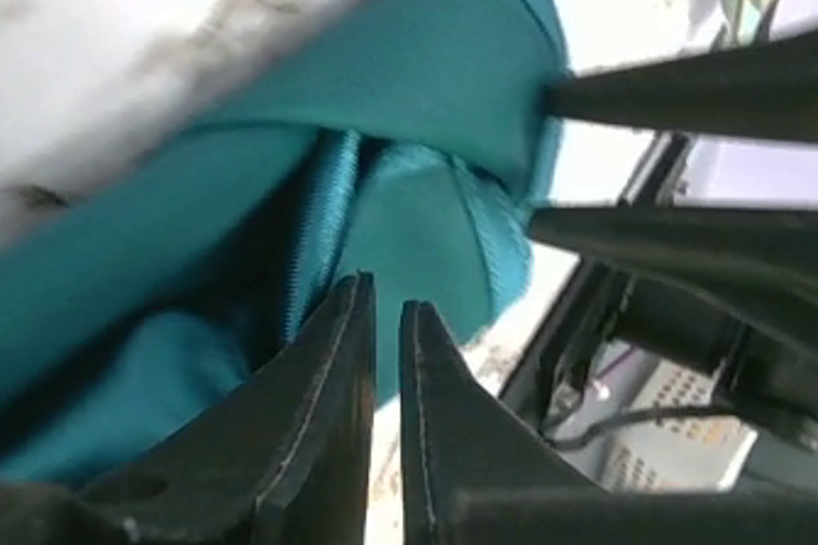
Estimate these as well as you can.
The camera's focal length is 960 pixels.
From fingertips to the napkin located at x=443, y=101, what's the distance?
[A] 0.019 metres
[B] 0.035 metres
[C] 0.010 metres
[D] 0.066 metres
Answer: B
